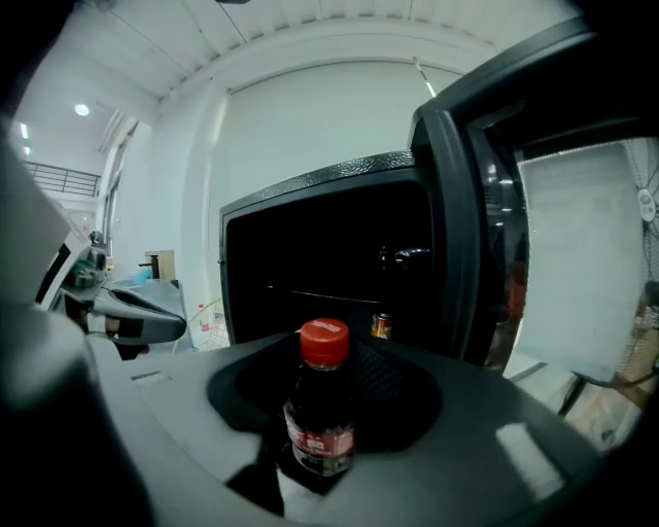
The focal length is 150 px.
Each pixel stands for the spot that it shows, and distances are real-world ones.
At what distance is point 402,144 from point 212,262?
148.0 cm

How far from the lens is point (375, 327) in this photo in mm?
390

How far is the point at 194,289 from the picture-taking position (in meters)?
0.932

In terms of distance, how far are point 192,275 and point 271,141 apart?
3.538ft

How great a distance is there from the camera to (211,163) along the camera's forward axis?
1016 mm

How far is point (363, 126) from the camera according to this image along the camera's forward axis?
73.7 cm

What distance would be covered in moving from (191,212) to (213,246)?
0.992 ft

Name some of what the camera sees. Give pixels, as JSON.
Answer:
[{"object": "black fridge", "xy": [330, 256]}, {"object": "open glass door", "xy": [500, 242]}, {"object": "dark soda bottle", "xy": [320, 411]}]

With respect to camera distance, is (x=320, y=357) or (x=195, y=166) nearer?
(x=320, y=357)

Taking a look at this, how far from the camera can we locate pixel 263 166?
2.961 feet

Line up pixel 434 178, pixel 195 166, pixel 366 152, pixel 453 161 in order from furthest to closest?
pixel 195 166
pixel 366 152
pixel 434 178
pixel 453 161

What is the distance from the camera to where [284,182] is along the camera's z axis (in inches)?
7.76

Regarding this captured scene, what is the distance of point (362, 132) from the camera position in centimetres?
74.2

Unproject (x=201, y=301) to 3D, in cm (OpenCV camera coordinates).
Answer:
(-92.4, 31.0, 98.3)

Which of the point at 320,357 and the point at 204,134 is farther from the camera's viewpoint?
the point at 204,134

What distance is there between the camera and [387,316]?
0.381 m

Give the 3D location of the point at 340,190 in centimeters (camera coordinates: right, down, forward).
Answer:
(1.7, -7.4, 16.1)

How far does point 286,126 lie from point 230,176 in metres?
0.537
